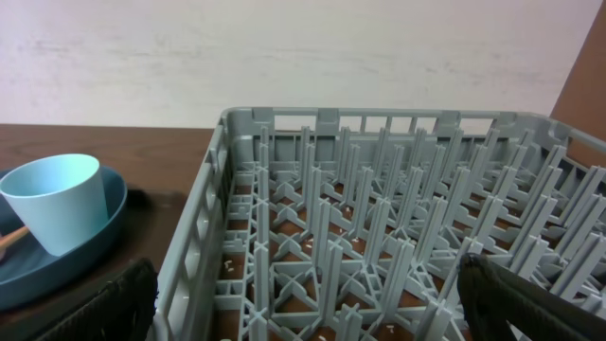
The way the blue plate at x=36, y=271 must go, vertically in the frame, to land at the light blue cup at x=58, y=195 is up.
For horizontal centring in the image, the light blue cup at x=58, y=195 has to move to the right.
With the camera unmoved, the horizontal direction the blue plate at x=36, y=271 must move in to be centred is right.
